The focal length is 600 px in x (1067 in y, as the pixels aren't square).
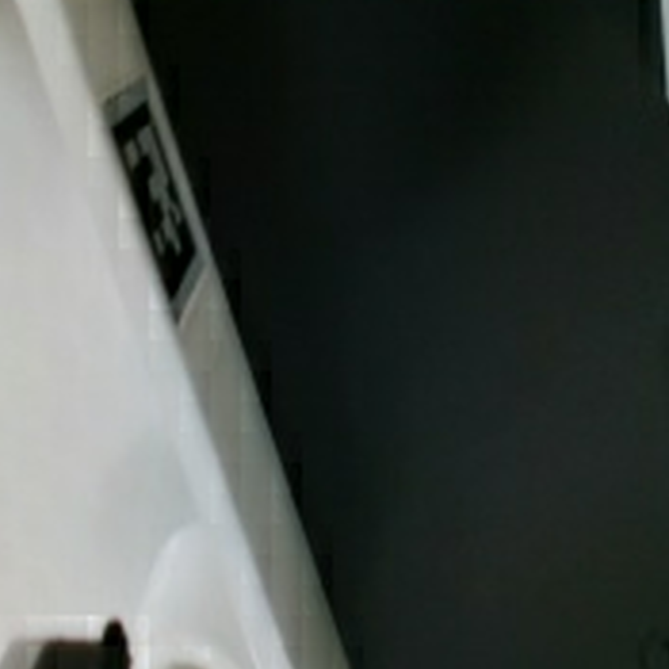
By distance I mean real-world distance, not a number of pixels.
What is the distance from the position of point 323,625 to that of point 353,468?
23mm

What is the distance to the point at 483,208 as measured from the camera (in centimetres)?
13.4

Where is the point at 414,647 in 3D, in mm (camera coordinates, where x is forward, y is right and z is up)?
(156, 21, -46)

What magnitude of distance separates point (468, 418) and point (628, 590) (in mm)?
50

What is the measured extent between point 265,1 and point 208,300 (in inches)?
1.45

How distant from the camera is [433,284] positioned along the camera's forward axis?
137 mm

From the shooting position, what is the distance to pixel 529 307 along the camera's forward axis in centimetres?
13.8

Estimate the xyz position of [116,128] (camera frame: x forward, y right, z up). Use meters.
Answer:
(0.108, -0.038, 0.020)

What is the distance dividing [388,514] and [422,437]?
0.046ft

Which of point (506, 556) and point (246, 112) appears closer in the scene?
point (246, 112)

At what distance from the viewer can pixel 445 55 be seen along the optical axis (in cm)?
12.8

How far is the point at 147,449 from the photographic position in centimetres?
14.4

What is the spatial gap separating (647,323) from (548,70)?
0.041m

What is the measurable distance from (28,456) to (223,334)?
0.053 m

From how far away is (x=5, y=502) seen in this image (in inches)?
5.78

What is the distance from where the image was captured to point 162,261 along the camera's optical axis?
0.367 ft

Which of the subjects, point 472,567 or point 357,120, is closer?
point 357,120

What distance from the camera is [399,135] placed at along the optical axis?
5.16 inches

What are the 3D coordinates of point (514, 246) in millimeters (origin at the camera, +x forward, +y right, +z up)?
(136, 40, 11)

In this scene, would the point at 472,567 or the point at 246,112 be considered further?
the point at 472,567

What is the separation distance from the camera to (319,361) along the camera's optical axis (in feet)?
0.462
